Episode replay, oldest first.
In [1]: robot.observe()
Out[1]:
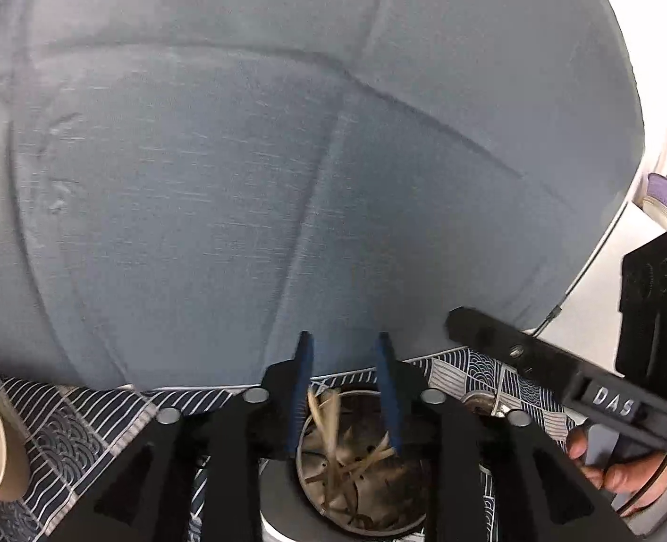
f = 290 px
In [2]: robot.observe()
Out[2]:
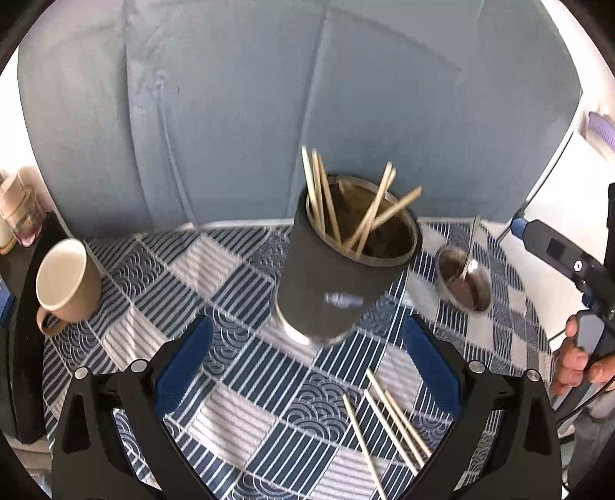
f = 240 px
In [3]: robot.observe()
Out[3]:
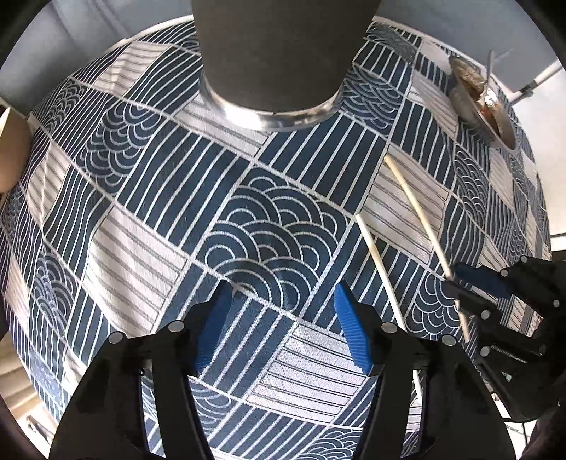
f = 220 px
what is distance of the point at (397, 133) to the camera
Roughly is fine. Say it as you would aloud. One hundred seventy-three millimetres
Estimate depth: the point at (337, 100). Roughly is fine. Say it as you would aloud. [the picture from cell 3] One hundred sixty-six millimetres
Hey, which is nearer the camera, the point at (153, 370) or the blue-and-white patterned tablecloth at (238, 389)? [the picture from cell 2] The point at (153, 370)
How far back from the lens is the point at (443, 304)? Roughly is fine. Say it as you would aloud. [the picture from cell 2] Three hundred fifty-two millimetres
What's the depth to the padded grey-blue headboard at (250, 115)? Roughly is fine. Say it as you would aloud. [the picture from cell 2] Two hundred eighteen millimetres
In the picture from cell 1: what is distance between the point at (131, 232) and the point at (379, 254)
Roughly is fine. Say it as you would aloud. One hundred seventy-seven millimetres
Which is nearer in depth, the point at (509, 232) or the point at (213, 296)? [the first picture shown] The point at (213, 296)
